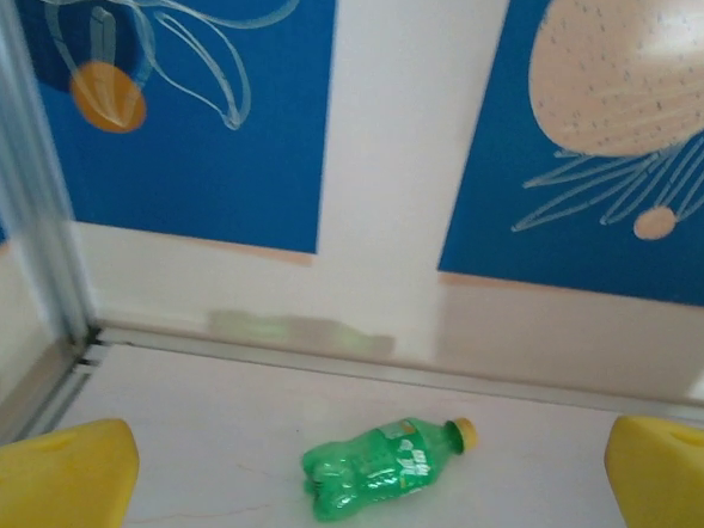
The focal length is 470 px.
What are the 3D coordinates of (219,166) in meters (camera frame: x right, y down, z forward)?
(-0.121, -0.089, 0.432)

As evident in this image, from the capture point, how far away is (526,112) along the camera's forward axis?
0.380 metres

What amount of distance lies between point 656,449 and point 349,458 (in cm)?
33.5

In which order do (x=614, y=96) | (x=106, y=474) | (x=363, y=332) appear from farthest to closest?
(x=363, y=332) > (x=614, y=96) > (x=106, y=474)

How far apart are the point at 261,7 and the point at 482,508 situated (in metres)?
0.455

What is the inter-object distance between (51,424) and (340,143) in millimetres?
373

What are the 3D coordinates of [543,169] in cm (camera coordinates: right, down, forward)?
(16.7, -8.3, 40.7)

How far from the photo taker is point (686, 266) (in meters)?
0.452

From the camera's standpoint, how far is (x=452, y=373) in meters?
0.558

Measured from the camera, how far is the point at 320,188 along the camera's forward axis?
17.19 inches

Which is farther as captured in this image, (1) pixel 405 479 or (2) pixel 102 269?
(2) pixel 102 269

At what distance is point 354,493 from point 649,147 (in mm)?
376

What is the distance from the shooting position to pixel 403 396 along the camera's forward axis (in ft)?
1.663

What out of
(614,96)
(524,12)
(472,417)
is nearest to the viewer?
(524,12)

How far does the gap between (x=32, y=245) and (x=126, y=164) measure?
13.2 cm

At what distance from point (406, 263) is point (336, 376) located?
15.1 centimetres

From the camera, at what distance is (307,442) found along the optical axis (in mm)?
451

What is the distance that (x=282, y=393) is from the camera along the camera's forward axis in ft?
1.621

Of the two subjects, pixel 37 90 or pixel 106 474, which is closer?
pixel 106 474

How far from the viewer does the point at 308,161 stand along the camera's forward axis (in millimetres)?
423

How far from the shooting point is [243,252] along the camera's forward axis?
1.594ft

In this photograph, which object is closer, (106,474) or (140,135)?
(106,474)

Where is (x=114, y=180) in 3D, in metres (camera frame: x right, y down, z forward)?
(-0.226, -0.079, 0.450)
